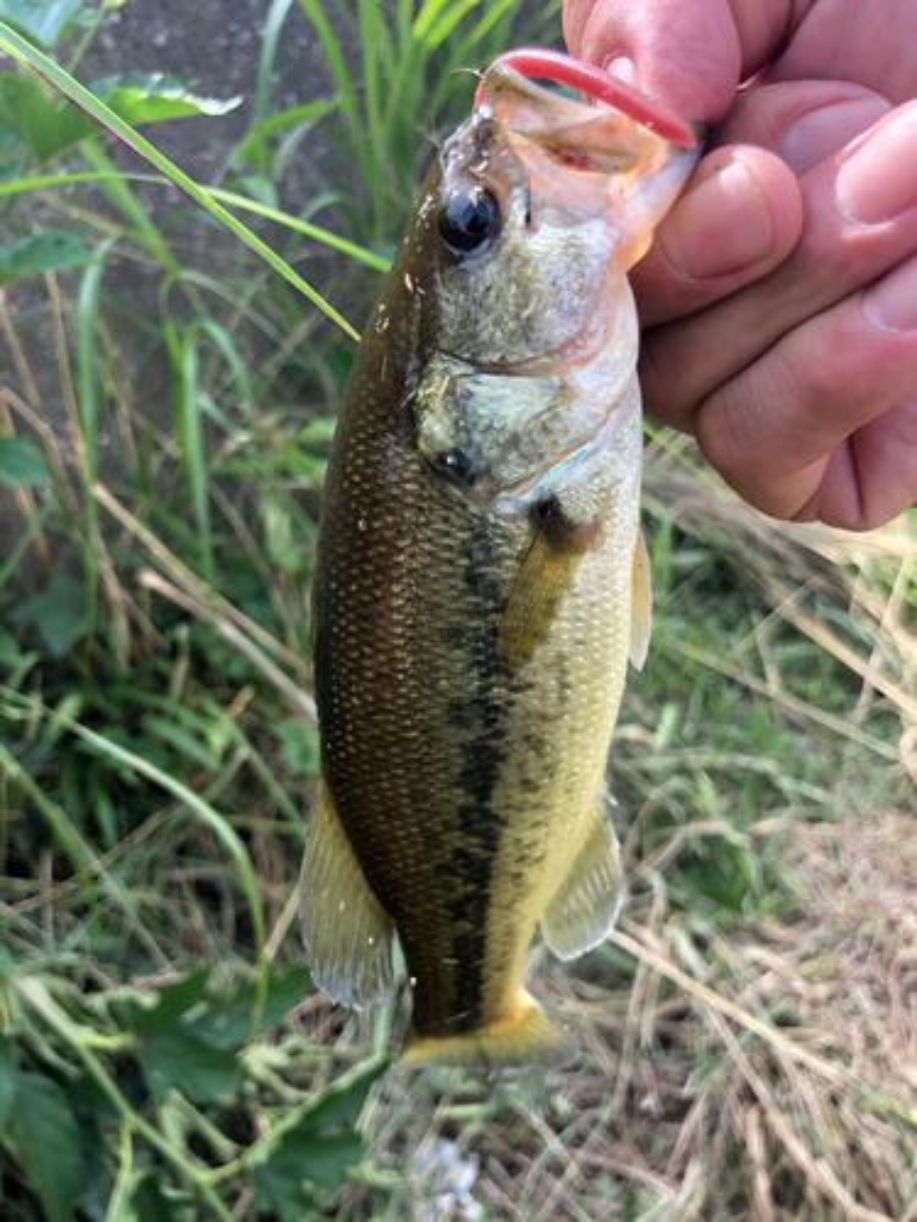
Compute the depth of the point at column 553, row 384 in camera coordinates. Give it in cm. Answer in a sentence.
The distance between the camera and the point at column 553, row 384 comes out to 16.5 cm.
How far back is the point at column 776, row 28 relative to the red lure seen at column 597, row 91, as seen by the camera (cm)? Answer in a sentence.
In this image, the point at column 776, row 28 is behind the red lure seen at column 597, row 91 by roughly 4.7 cm.
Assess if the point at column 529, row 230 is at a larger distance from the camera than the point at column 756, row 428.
no
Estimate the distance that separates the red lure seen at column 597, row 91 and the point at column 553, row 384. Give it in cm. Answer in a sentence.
The vector from the red lure seen at column 597, row 91 to the point at column 553, row 384 has a length of 4.5 cm.
